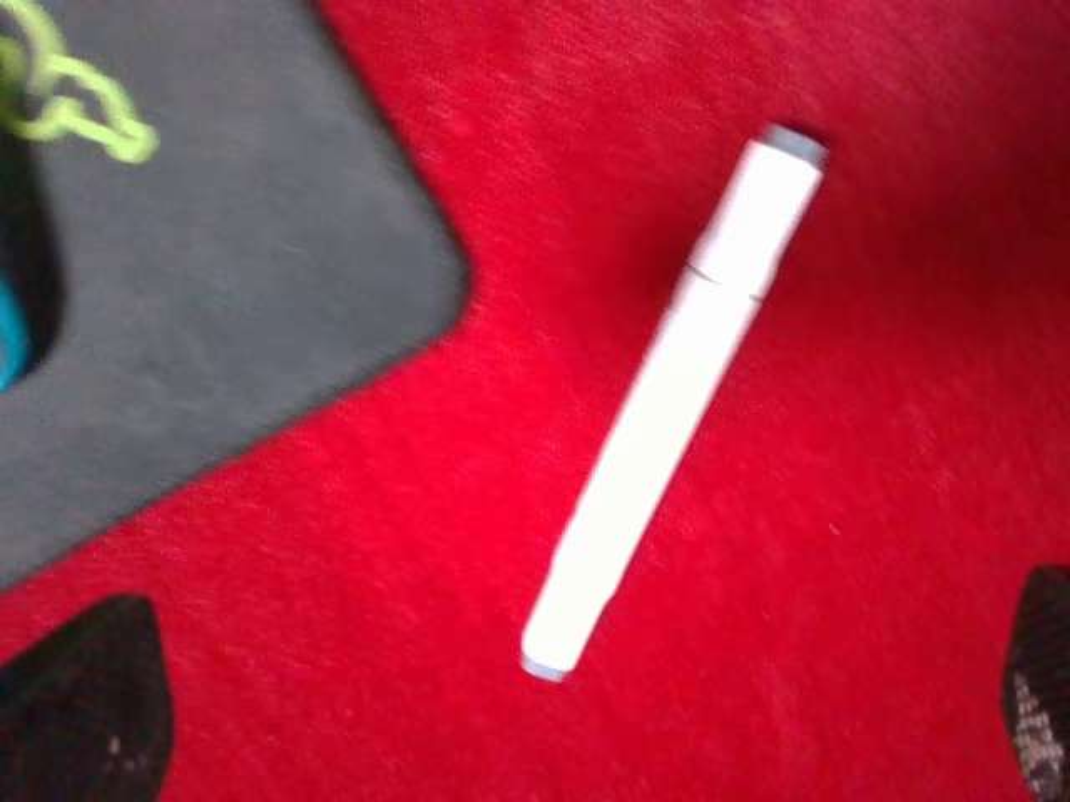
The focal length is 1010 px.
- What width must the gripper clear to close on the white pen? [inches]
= 0.8
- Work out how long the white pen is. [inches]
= 6.0
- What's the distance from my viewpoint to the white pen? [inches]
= 9.8
